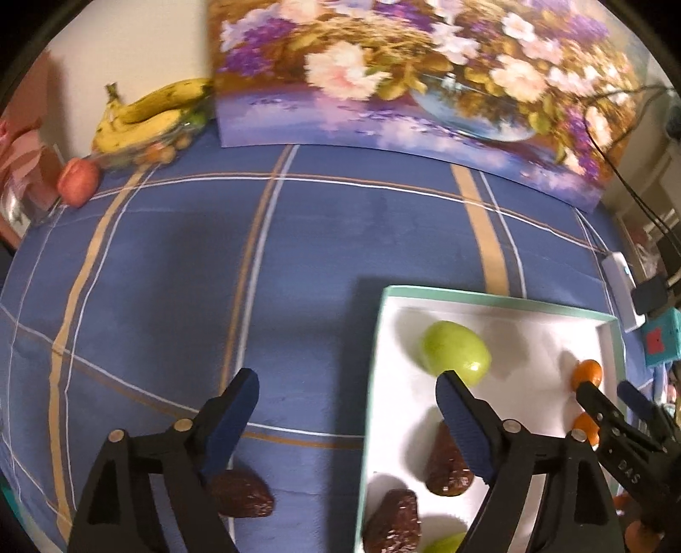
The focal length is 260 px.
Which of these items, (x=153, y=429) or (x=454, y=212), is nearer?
(x=153, y=429)

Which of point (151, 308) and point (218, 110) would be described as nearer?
point (151, 308)

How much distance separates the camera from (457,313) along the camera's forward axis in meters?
0.191

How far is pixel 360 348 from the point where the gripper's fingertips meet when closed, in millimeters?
51

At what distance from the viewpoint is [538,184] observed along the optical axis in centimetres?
27.1

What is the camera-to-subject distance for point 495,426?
2.59 inches

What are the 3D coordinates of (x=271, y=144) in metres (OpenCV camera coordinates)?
(-0.088, -0.187, 0.268)

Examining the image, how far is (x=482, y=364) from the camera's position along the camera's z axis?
146 mm

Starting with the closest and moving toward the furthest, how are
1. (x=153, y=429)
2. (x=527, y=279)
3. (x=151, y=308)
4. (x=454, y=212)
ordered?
(x=153, y=429) → (x=151, y=308) → (x=527, y=279) → (x=454, y=212)

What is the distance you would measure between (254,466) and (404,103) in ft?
1.179

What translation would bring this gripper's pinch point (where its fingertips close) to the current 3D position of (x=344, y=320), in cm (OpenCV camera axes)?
(0.0, -1.9, 5.7)

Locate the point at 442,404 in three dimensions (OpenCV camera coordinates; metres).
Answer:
(0.040, 0.043, 0.095)

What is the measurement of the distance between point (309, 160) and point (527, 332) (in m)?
0.279

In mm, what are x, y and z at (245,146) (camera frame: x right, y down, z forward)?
(-122, -188, 267)

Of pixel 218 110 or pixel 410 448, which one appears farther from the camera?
pixel 218 110

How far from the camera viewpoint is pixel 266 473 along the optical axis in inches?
5.59

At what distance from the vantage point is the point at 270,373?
6.67 inches

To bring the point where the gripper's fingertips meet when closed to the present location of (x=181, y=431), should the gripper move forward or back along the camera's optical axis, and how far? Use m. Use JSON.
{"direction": "back", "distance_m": 0.069}

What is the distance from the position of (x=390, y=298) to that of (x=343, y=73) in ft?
0.783

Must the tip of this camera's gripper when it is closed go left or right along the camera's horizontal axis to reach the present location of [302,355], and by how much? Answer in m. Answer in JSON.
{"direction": "left", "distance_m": 0.028}

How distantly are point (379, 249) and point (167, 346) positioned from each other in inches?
7.46

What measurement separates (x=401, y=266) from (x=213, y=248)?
0.160m

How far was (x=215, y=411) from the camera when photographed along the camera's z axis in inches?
2.87

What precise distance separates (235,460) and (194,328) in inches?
4.02

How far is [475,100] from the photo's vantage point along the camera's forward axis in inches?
7.98

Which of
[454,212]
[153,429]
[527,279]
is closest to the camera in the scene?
[153,429]

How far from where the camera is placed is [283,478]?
0.464 ft
